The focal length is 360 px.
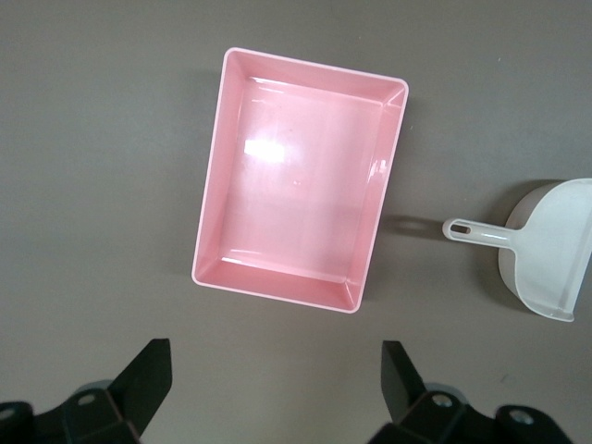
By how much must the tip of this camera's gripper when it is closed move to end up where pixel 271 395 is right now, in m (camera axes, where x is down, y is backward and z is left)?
(0.239, -0.471, 0.038)

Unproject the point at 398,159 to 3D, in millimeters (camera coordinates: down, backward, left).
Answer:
(-106, -571, -158)

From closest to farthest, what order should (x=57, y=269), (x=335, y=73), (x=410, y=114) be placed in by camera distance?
1. (x=335, y=73)
2. (x=410, y=114)
3. (x=57, y=269)

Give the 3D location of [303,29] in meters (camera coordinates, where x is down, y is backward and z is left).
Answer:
(-0.300, -0.542, -0.008)

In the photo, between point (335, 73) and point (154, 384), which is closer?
point (154, 384)

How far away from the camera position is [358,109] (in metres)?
0.56

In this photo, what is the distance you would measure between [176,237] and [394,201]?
1.192 ft

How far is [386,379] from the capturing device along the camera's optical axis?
0.14 m

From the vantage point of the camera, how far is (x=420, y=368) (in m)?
0.62

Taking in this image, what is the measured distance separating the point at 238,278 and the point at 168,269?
5.52 inches

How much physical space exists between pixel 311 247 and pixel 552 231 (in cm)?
39.4

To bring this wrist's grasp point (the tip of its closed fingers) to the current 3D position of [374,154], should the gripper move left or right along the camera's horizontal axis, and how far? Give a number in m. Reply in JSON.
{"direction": "right", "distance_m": 0.129}

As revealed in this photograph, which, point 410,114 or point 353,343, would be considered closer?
point 410,114

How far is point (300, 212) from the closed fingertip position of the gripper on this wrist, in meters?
0.43

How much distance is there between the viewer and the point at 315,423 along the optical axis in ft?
2.11

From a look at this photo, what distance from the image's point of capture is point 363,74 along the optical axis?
457 mm

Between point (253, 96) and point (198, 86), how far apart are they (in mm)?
88

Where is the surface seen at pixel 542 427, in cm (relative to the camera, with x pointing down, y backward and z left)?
(5.2, -9.2, -6.3)

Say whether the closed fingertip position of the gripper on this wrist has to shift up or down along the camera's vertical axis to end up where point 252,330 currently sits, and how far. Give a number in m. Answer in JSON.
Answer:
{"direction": "down", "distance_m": 0.118}

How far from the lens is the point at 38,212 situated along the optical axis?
0.59m

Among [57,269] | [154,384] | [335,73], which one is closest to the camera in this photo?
[154,384]

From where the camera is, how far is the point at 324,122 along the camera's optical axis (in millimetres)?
562

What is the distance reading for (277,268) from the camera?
0.60 metres

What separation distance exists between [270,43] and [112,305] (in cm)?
50.6

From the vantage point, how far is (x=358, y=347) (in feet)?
2.03

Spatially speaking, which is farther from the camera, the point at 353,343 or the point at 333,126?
the point at 353,343

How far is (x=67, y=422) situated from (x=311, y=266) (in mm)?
510
